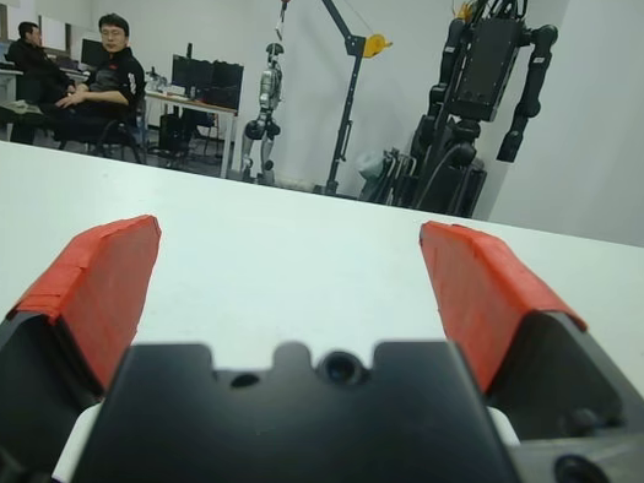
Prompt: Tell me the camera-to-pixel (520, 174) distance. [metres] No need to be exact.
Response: About 2.8 m.

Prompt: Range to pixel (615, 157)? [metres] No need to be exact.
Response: About 2.7 m.

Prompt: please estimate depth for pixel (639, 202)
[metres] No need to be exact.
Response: About 2.8 m.

